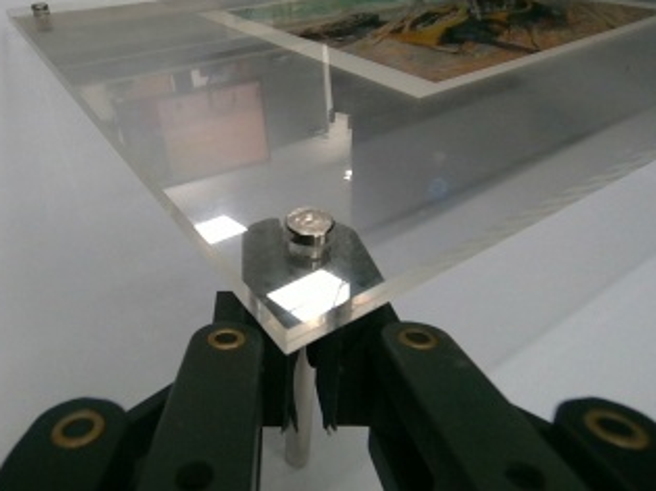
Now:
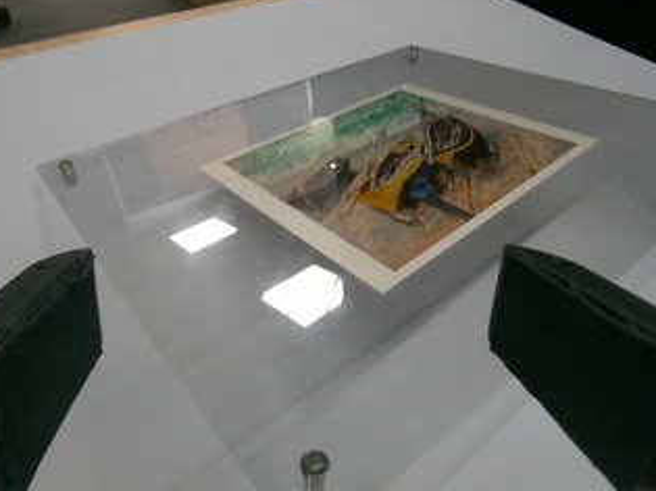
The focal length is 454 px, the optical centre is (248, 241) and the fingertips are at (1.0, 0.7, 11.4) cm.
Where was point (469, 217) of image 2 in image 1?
[533, 51]
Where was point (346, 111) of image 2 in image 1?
out of view
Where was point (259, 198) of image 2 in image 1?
[264, 34]
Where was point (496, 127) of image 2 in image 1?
[560, 1]
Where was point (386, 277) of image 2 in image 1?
[424, 86]
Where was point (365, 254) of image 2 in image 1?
[396, 70]
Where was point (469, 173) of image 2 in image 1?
[529, 26]
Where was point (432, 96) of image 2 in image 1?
out of view
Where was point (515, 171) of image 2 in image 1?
[589, 26]
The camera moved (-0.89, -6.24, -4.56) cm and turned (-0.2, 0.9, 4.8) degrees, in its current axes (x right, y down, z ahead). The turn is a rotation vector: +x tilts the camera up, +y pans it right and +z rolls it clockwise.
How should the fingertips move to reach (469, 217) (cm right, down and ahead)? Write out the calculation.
Match in image 1: (533, 51)
Lens distortion: small
Without the rotation = (533, 51) rotated by (0.2, -0.9, -4.8) degrees = (507, 28)
Shift in y = 28 - 217 = -189 px
Pixels from centre = 28 - 241 = -213 px
Depth = (focal length * move down - pixels from centre * move ahead) / shift = (454 * (-6.24) - (-213) * (-4.56)) / (-189) = (-2832.96 - 971.28) / (-189) = -3804.24 / (-189) = 20.1 cm
Right of the camera = (x - centre x) * depth / focal length = (469 - 248) * 20.1 / 454 = 9.8 cm
Down from the camera = (y - centre y) * depth / focal length = (217 - 241) * 20.1 / 454 = -1.1 cm
Offset = (right, down, depth) - fingertips = (9.8, -1.1, 20.1) - (1.0, 0.7, 11.4) = (8.8, -1.8, 8.7) cm
Between the fingers? no
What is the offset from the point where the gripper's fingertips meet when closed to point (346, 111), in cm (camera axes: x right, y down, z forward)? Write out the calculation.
Match in image 1: out of view, so can't triangulate
Depth by eye ≈ 29.9 cm
Right of the camera = (x - centre x) * depth / focal length = (346 - 248) * 29.9 / 454 = 6.5 cm
Down from the camera = (y - centre y) * depth / focal length = (111 - 241) * 29.9 / 454 = -8.6 cm
Offset = (right, down, depth) - fingertips = (6.5, -8.6, 29.9) - (1.0, 0.7, 11.4) = (5.5, -9.3, 18.5) cm
Between the fingers? no
